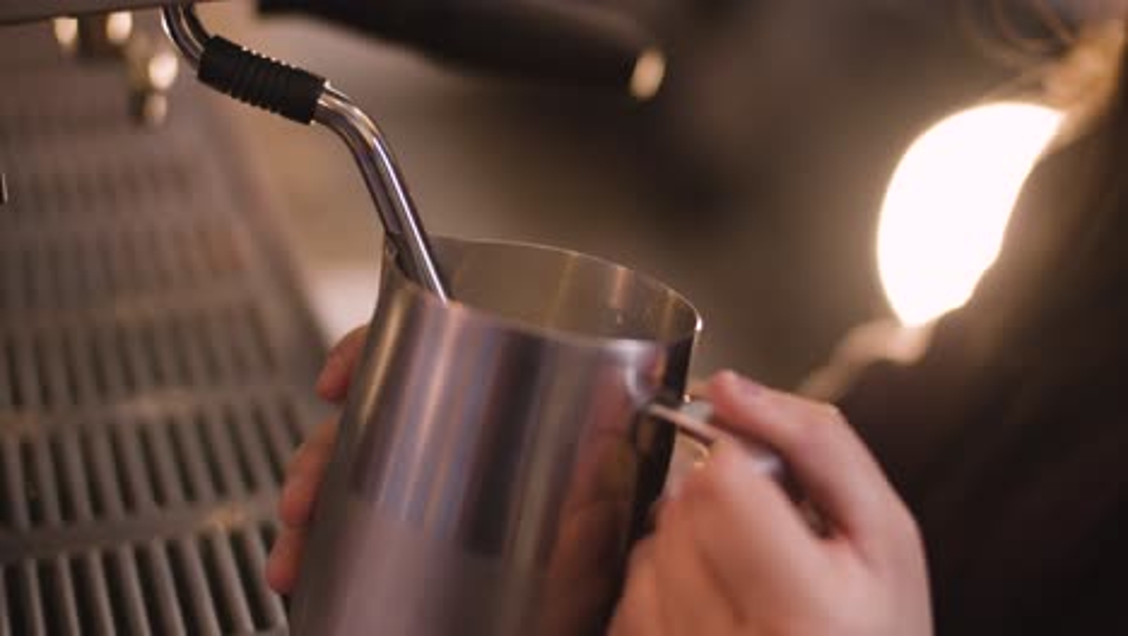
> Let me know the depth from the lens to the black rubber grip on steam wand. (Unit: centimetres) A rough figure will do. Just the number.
53
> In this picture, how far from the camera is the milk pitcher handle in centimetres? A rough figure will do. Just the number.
49
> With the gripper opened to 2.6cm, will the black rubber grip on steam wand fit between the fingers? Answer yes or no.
Yes.
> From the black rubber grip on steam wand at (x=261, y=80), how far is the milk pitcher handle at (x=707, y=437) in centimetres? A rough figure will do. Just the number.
17
